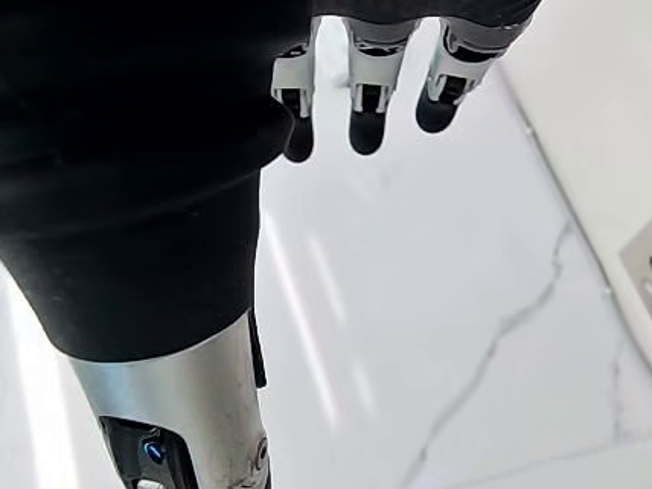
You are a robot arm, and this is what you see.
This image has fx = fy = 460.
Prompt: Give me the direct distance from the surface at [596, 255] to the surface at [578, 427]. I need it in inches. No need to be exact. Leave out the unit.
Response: 7

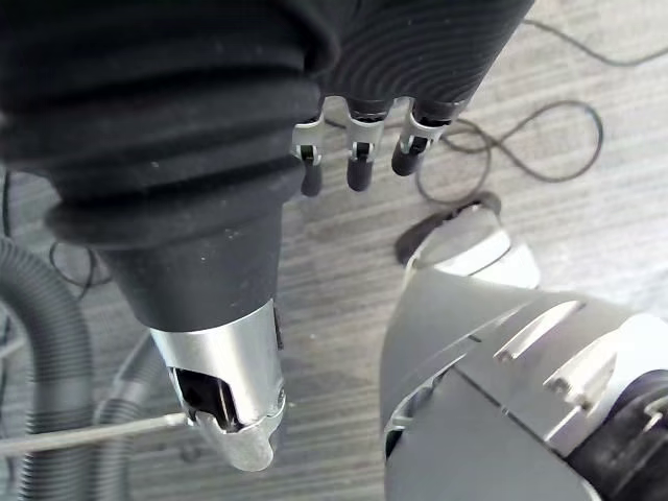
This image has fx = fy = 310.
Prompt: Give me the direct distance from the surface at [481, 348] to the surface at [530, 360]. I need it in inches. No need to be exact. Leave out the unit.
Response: 1

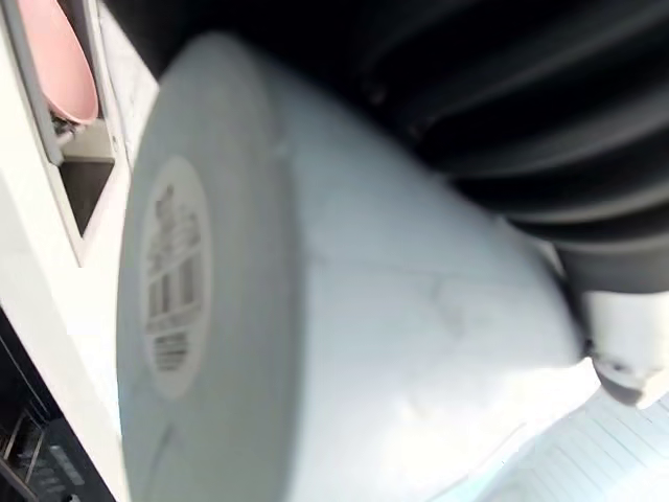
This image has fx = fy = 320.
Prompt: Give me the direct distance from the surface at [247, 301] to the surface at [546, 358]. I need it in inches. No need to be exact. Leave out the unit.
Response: 3

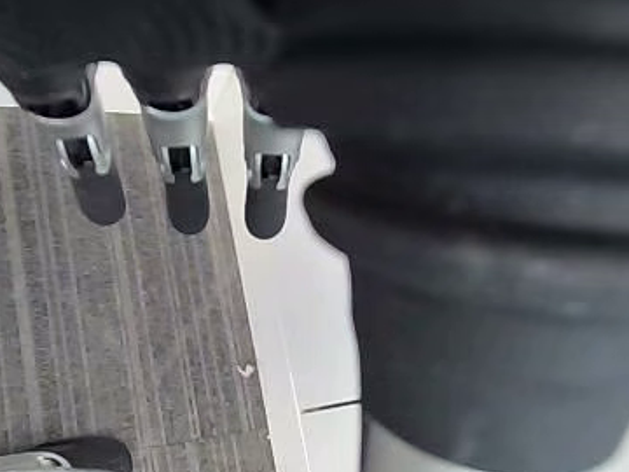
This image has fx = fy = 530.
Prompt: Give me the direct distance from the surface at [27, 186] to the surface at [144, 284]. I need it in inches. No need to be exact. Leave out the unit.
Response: 7

